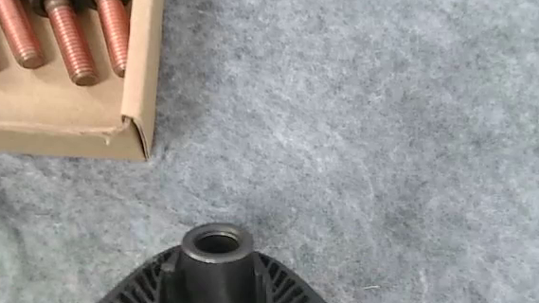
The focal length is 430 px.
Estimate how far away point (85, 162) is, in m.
0.159
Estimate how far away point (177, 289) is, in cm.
11.8
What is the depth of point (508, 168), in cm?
17.0
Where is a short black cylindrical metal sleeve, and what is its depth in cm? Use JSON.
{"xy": [215, 260], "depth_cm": 11.1}
